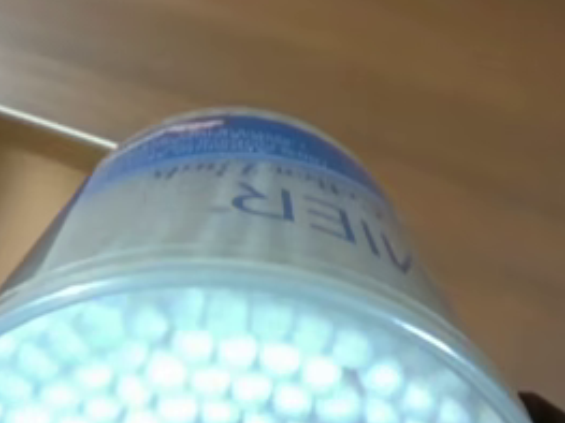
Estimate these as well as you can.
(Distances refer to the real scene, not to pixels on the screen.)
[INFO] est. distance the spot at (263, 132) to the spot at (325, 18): 32.7 centimetres.
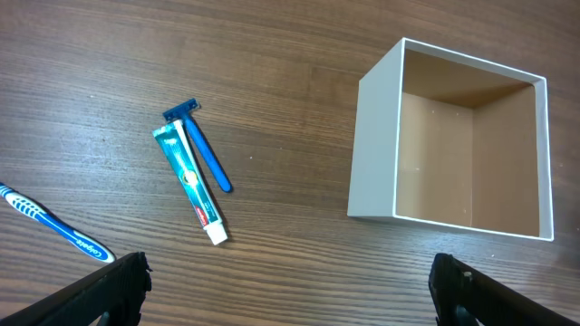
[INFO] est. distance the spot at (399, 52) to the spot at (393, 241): 22.4 centimetres.
